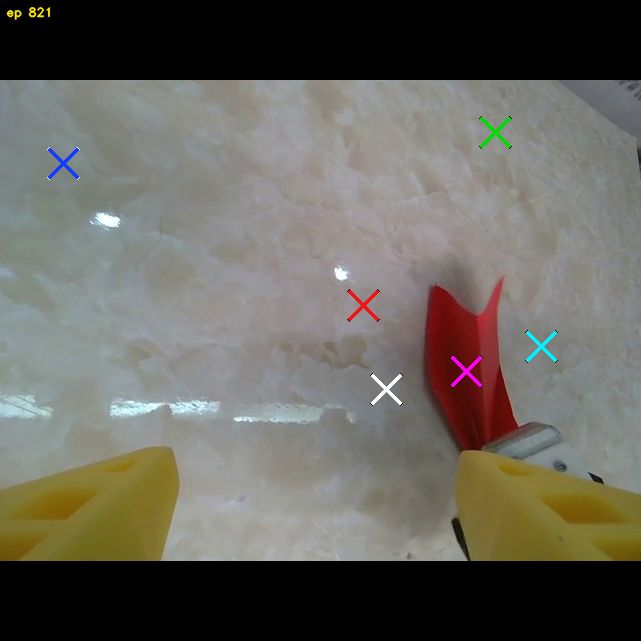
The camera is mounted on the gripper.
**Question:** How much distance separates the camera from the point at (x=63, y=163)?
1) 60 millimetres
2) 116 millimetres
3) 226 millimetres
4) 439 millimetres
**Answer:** 3

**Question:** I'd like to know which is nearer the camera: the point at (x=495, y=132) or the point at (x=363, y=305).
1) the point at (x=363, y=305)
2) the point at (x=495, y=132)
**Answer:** 1

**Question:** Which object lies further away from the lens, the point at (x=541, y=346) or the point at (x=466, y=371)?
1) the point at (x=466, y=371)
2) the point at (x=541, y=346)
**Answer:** 2

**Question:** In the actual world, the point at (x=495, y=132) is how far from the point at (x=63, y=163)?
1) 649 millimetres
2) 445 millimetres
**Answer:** 2

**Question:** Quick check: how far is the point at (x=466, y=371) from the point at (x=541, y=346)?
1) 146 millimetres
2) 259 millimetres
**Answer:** 1

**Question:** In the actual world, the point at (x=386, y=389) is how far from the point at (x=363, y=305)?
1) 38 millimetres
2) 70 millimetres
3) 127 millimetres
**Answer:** 2

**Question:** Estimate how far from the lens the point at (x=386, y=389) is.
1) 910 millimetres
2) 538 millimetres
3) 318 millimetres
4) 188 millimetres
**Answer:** 3

